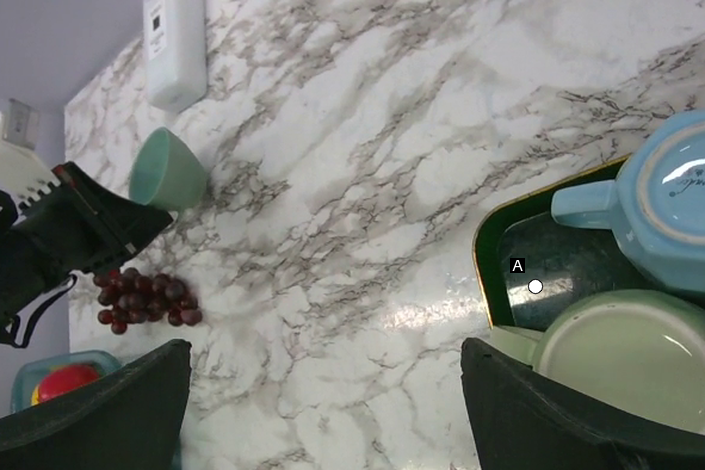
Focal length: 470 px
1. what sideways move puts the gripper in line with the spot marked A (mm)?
Right 138 millimetres
